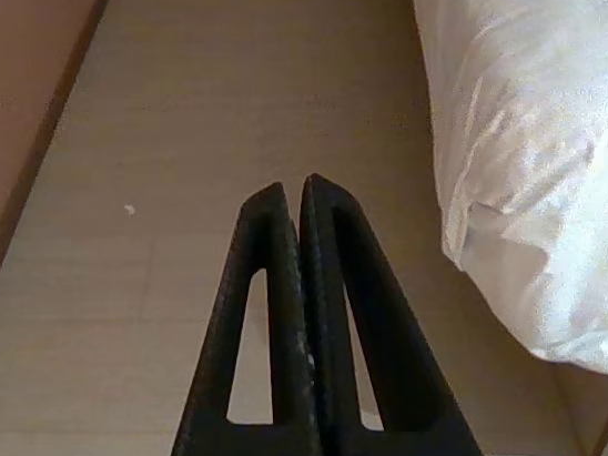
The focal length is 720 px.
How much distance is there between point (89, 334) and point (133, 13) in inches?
42.23

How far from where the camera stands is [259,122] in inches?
59.61

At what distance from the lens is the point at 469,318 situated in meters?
1.12

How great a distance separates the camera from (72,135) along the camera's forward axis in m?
1.48

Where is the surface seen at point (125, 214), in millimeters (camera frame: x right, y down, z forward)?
(-330, -24, 1306)

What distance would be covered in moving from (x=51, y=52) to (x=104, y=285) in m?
0.61

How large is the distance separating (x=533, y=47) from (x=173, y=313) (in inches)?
28.05

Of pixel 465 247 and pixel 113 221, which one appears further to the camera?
pixel 113 221

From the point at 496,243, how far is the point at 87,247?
0.81 metres

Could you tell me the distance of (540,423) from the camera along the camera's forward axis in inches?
38.85

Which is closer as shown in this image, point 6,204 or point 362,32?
point 6,204

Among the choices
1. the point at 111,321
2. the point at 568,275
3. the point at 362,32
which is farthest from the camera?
the point at 362,32

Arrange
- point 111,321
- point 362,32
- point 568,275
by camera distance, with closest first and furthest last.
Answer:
point 568,275 → point 111,321 → point 362,32

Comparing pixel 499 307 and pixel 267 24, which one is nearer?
pixel 499 307

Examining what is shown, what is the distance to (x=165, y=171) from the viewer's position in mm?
1399

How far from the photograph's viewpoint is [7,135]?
126.9 cm

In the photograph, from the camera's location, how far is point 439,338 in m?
1.09

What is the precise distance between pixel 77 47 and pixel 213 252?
2.465ft

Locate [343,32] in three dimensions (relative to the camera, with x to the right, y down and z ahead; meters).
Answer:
(0.091, -0.474, 1.777)

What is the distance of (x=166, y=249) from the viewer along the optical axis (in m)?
1.24

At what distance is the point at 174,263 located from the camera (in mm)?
1215

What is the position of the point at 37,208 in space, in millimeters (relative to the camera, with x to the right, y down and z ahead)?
(-504, -37, 1316)

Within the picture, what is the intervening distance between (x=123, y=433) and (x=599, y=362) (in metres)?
0.62
